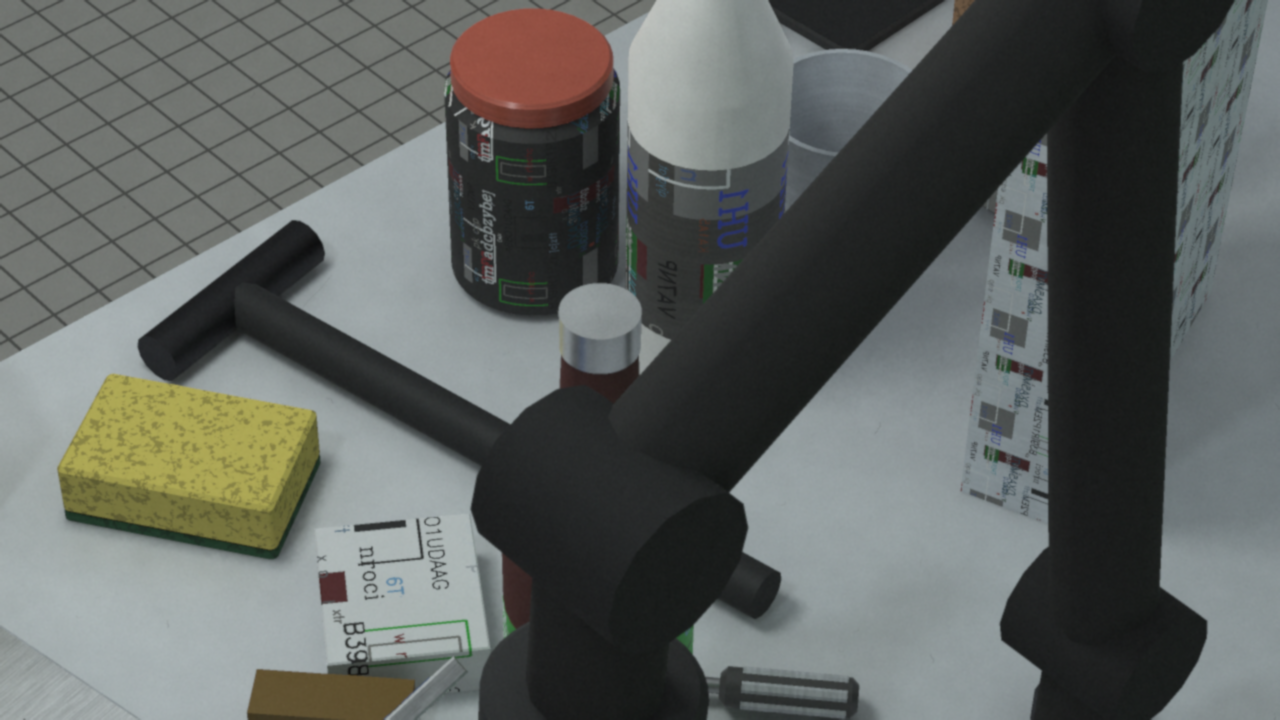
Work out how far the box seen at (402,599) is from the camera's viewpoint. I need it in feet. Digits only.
4.4

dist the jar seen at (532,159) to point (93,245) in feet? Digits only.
4.1

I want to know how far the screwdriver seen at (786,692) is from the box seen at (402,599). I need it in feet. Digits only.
0.6

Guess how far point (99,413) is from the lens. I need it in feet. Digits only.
4.6

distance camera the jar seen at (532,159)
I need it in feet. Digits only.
4.7

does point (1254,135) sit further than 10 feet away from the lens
No

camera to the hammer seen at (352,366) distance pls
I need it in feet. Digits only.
4.8

